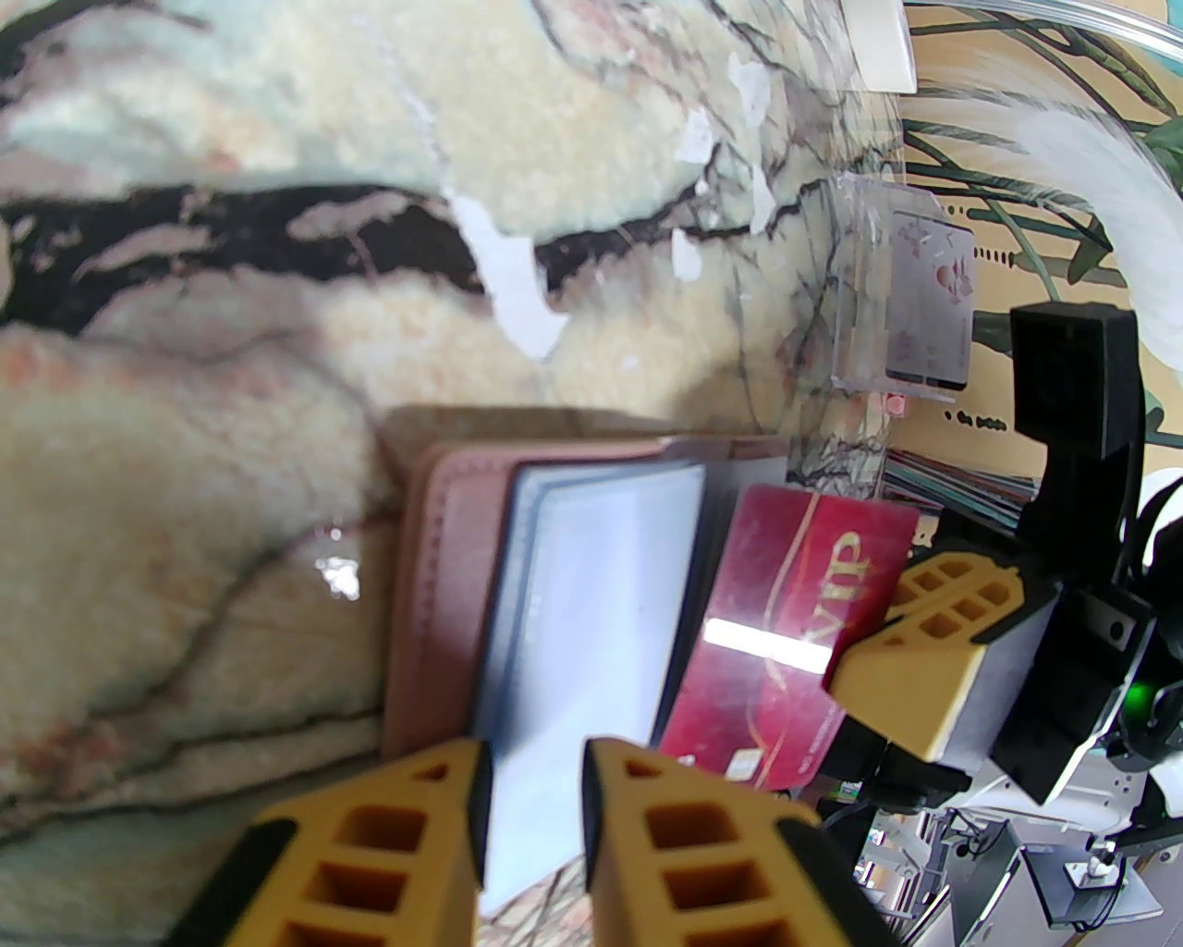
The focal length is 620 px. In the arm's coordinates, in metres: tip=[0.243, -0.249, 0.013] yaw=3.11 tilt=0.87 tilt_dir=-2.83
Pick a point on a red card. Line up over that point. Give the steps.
Red card: at (811, 567)
Where the gripper would land: (499, 737)
Gap right in the picture ≈ 0.071 m
Gap up in the picture ≈ 0.014 m
Picture right, in the arm's axes = (cos(yaw), sin(yaw)) = (cos(3.11), sin(3.11)) = (-1.000, 0.032)
Picture up, in the arm's axes = (-sin(yaw), cos(yaw)) = (-0.032, -1.000)
Move = gap right × picture right + gap up × picture up = 0.071 × (-1.000, 0.032) + 0.014 × (-0.032, -1.000) = (-0.071, -0.012) m
New position = tip + move = (0.243, -0.249) + (-0.071, -0.012) = (0.172, -0.261) m
Distance to move = √((-0.071)² + (-0.012)²) = 0.072 m
Already lined up (within 0.02 m)? 0.072 ≥ 0.02, so no
